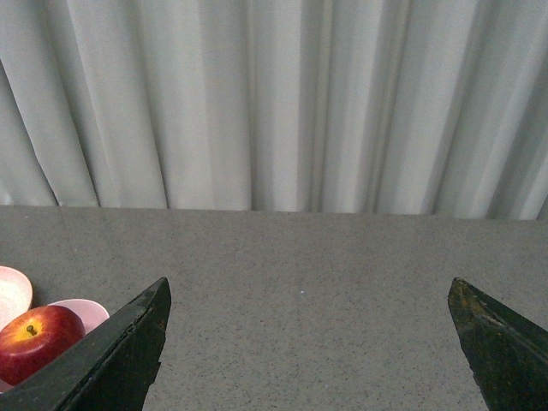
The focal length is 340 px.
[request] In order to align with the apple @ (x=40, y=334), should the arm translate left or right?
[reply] Left
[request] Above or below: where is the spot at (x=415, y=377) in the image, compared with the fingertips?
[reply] Below
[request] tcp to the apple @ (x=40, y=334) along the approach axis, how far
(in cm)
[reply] 14.6 centimetres
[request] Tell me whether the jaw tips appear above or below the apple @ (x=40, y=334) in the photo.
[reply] Above
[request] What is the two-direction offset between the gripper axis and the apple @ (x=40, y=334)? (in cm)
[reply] 23.4 centimetres left, 19.8 centimetres down
